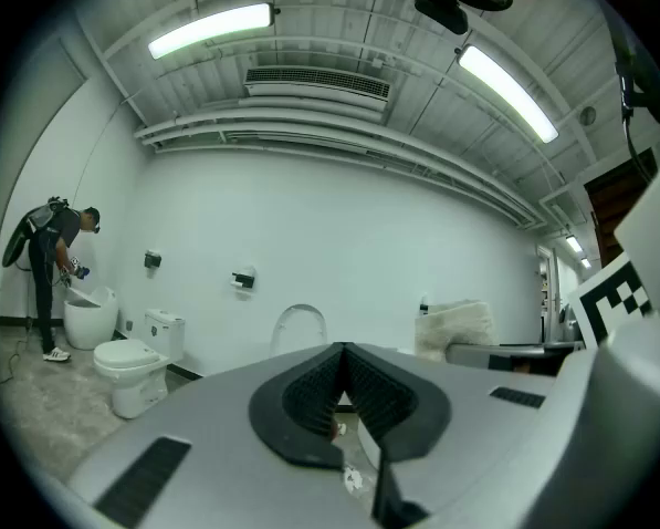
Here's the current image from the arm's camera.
Work out how far the spot at pixel column 440, row 331 is from the camera's viewpoint.
Approximately 14 cm.
Please tell me the depth of the spot at pixel column 310, row 116 as seen from the camera.
Approximately 122 cm.
Range to the spot at pixel column 203, row 281?
Approximately 136 cm.
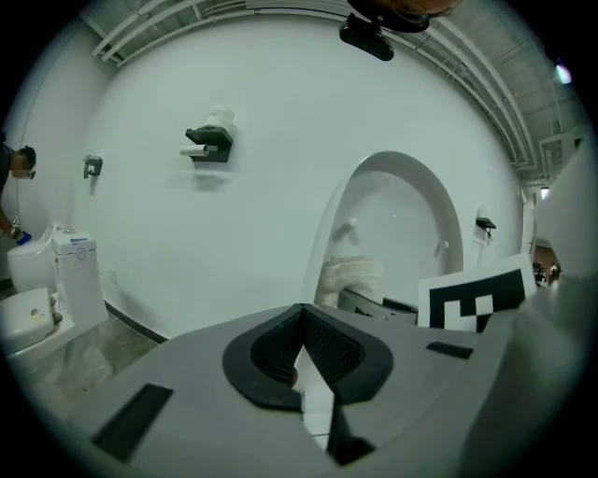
Work out how far the spot at pixel column 300, row 259 is from the camera's viewpoint.
Approximately 52 cm.
Please tell me the depth of the spot at pixel column 247, row 291 as seen from the camera.
Approximately 52 cm.
Range to the spot at pixel column 386, row 168?
Approximately 24 cm.
